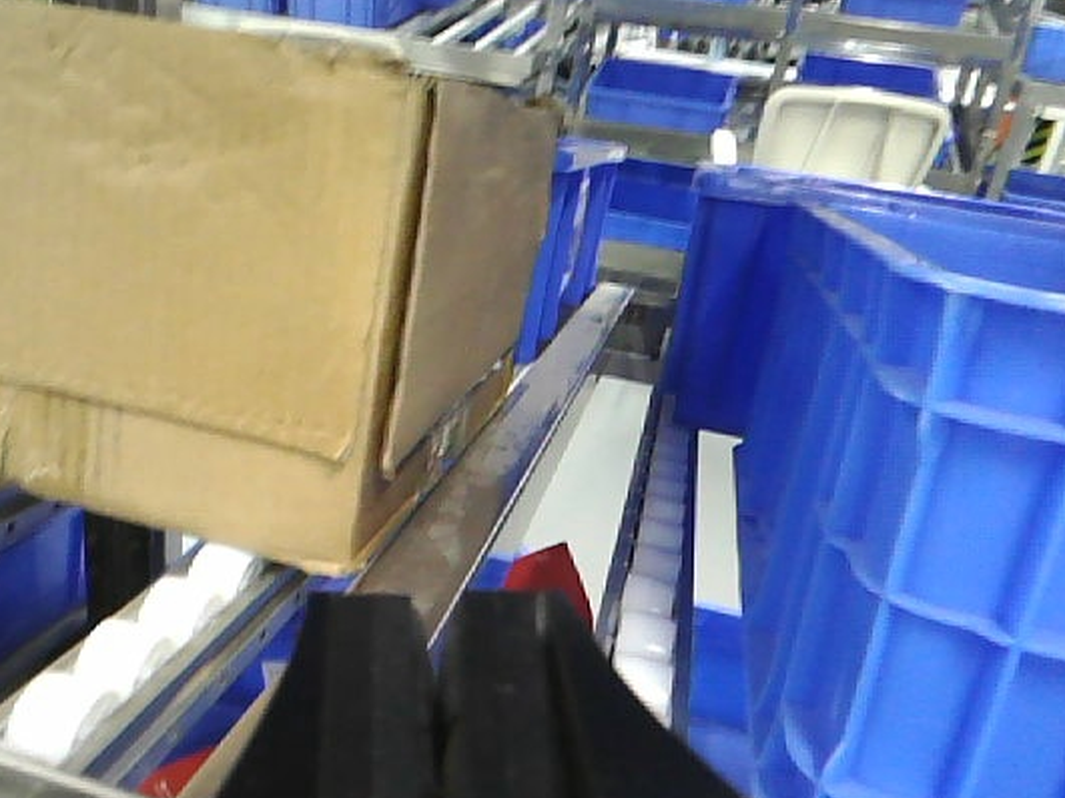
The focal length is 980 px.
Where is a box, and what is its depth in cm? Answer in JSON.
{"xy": [163, 275], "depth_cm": 36.5}
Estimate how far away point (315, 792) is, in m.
0.076
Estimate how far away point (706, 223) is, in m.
0.690
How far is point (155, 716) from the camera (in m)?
0.336
